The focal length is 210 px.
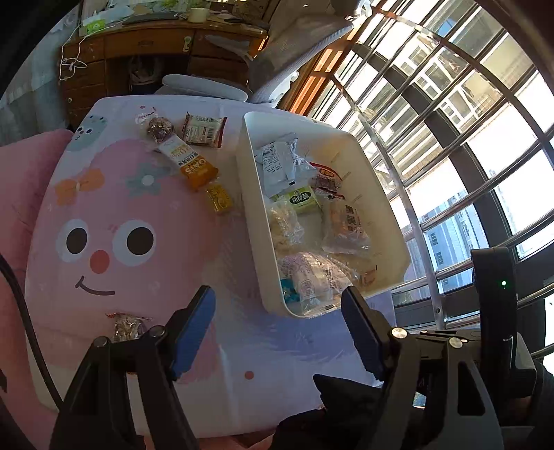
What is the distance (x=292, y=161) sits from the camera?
1.087ft

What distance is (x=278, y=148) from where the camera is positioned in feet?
1.104

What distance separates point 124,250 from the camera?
24.1 cm

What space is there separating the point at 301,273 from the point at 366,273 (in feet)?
0.510

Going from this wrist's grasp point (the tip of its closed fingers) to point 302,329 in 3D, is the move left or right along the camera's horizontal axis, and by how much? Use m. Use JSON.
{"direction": "right", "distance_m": 0.039}

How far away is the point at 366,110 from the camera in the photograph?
0.563 m

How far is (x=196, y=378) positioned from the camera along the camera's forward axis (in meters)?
0.211

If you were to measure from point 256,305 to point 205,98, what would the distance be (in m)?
0.475

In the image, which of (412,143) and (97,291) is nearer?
(97,291)

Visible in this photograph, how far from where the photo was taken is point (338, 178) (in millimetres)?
425

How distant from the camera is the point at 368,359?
0.074 metres

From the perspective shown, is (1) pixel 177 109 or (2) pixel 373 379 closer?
(2) pixel 373 379

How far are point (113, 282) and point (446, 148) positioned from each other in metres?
0.653

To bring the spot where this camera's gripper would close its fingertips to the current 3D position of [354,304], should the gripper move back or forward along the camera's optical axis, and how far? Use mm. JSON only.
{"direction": "back", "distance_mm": 34}

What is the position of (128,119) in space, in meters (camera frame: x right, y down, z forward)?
(-0.313, -0.245, 0.323)

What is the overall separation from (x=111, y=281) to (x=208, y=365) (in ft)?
0.557

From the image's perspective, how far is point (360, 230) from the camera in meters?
0.338

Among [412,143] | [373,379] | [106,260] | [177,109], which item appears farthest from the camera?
[412,143]

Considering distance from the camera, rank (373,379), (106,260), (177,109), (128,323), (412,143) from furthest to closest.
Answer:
(412,143) → (177,109) → (373,379) → (106,260) → (128,323)

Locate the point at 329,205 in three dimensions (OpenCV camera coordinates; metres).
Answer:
(0.091, -0.049, 0.352)

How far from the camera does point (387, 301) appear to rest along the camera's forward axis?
0.368 metres

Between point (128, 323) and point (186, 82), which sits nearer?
point (128, 323)

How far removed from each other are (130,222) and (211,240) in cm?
12.8

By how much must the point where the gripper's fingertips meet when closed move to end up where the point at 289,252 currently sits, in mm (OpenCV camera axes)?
(19, -10, 162)

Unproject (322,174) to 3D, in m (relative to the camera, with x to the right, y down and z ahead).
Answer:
(0.095, -0.123, 0.418)

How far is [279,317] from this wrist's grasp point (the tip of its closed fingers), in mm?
175

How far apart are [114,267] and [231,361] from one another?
0.661 feet
